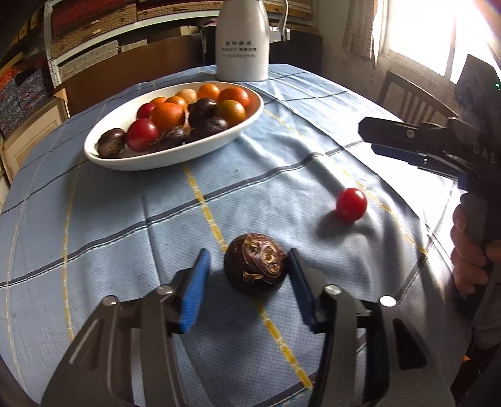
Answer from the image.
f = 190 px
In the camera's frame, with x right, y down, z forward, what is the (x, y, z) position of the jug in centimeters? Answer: 0.8, -35.6, 35.4
